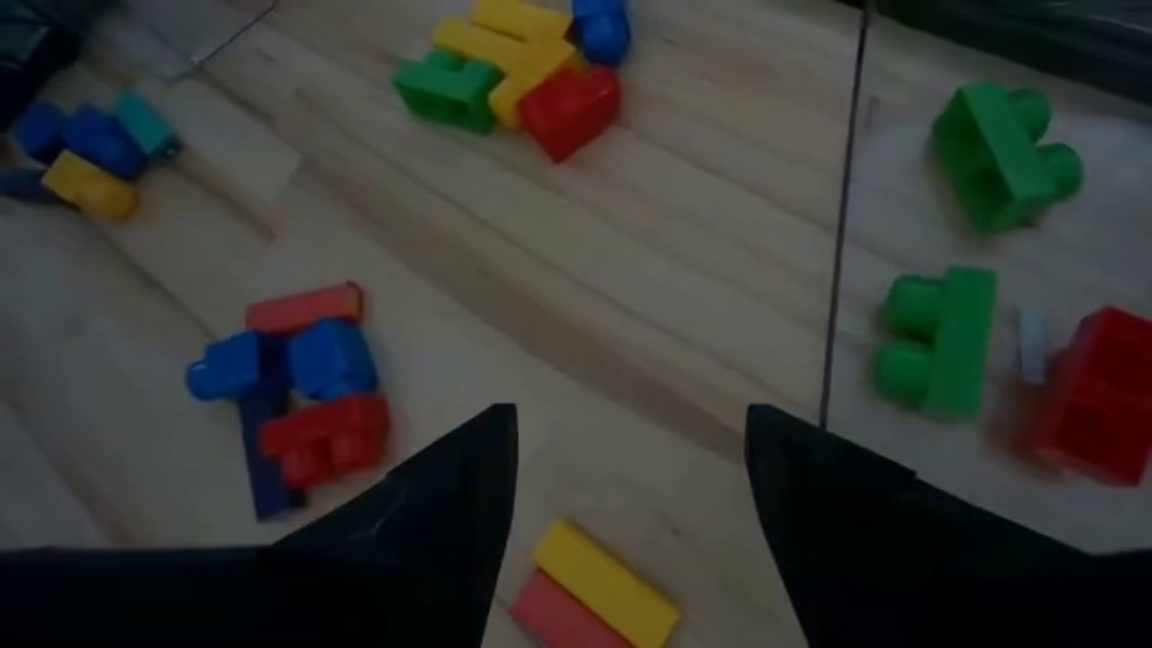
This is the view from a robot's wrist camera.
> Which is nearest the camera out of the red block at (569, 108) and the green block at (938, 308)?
The green block
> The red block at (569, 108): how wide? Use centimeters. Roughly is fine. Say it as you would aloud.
Six centimetres
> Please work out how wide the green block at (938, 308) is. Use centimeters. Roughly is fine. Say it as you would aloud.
Four centimetres
